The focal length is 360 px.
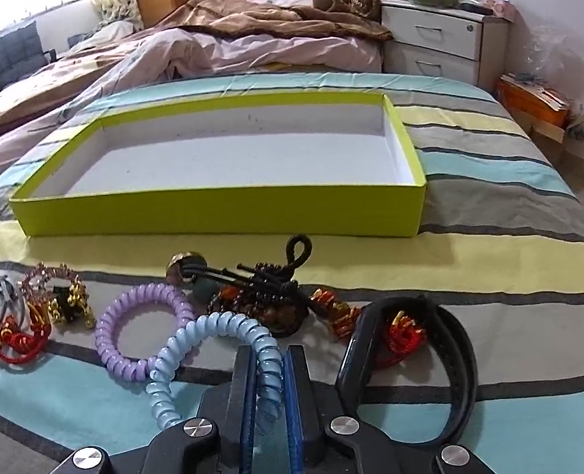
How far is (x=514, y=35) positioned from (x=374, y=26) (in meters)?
0.63

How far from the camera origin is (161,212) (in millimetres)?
194

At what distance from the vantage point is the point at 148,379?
13.5 centimetres

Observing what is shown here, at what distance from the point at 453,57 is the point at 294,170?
113.1 cm

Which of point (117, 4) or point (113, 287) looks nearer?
point (113, 287)

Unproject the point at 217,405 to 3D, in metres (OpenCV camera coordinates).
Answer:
(-0.018, 0.043, 0.082)

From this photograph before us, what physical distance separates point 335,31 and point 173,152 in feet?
3.52

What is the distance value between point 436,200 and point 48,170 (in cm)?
29.9

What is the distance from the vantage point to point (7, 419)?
0.368ft

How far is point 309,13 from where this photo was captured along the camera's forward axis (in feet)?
4.07

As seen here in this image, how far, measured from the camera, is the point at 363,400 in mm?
125

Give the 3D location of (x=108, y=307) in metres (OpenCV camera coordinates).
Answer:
(-0.090, 0.034, 0.158)

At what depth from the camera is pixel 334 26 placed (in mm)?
1110

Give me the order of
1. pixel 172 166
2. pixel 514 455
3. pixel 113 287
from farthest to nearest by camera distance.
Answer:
pixel 172 166
pixel 113 287
pixel 514 455

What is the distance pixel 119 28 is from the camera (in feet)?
7.02

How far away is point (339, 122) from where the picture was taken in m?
0.30

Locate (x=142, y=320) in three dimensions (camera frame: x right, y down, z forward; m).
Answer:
(-0.073, 0.040, 0.160)

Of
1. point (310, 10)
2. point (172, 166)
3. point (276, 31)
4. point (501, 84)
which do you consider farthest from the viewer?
point (310, 10)

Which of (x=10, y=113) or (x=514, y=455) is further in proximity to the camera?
(x=10, y=113)

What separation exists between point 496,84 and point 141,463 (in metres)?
1.55

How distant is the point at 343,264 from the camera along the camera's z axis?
0.595 feet

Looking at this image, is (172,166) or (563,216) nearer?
(563,216)

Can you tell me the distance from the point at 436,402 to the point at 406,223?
0.10 meters
